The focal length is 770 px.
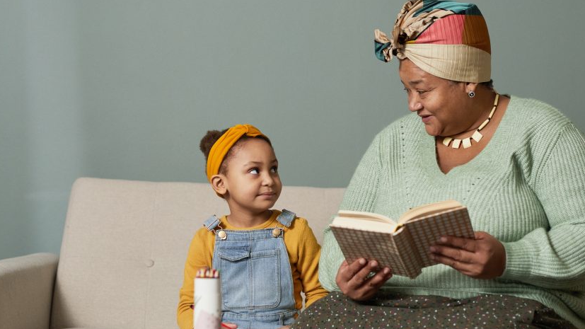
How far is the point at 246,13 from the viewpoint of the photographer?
284cm

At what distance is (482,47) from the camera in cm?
178

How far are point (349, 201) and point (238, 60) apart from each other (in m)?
1.10

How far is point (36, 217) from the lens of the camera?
2.86m

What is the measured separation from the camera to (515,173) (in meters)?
1.68

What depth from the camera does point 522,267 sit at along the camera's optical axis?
4.98 feet

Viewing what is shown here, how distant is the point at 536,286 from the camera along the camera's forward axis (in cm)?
161

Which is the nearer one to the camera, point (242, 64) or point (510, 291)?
point (510, 291)

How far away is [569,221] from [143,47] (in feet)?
5.81

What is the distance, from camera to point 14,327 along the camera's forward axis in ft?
6.93

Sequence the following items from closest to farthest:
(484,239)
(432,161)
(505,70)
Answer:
1. (484,239)
2. (432,161)
3. (505,70)

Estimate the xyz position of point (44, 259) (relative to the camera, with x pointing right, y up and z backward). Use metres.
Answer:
(-0.79, -0.30, -2.46)

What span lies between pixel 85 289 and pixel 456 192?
1293mm

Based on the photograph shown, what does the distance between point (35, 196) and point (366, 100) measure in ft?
4.16

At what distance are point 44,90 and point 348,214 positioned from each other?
1.78 meters

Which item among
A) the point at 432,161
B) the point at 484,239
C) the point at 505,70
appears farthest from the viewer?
the point at 505,70

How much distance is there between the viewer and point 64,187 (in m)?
2.85

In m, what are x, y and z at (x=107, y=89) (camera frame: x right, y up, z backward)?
(-0.69, 0.28, -2.86)

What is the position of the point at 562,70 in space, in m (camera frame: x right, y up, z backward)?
(0.95, 0.33, -2.73)

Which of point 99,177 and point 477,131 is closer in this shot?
point 477,131

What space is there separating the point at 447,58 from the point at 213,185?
0.74 metres

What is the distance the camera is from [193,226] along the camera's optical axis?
247cm

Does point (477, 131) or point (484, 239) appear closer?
point (484, 239)
